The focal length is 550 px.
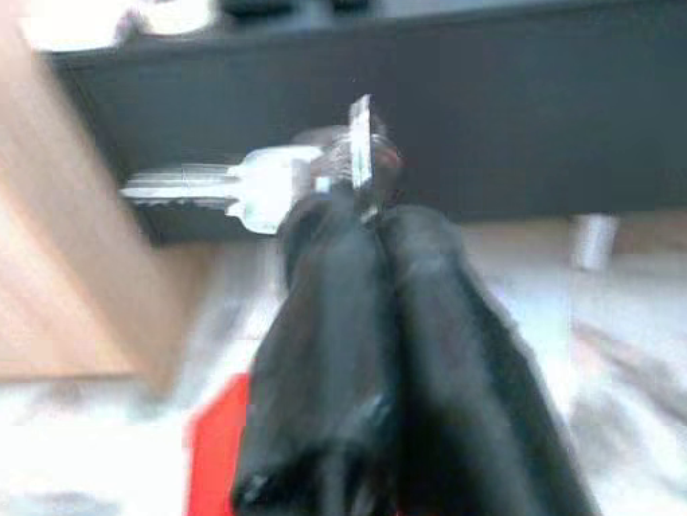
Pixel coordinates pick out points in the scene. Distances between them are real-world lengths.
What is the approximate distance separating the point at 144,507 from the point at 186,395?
0.19m

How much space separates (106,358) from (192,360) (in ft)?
0.59

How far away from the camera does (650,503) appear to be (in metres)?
0.78

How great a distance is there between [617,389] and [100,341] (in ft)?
2.76

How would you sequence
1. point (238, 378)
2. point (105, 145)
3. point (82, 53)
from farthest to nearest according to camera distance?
1. point (105, 145)
2. point (82, 53)
3. point (238, 378)

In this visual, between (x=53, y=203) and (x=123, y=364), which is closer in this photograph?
(x=53, y=203)

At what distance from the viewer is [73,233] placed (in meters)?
0.75

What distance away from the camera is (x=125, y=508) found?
2.888 feet

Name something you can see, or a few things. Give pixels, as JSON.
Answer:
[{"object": "silver key blade", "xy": [186, 188]}]

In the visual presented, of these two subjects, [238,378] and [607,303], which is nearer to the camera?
[238,378]

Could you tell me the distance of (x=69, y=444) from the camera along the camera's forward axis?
0.98 meters

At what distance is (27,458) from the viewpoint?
96.9cm

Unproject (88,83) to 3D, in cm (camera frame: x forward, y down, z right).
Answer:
(72.8, -23.8, -34.8)

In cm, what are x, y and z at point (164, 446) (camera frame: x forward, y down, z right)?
(94.2, 31.6, -30.3)

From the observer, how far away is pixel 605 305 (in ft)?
3.31

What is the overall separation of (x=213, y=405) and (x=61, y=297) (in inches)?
18.15

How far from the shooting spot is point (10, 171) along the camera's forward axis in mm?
647

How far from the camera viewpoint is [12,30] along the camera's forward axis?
2.149ft
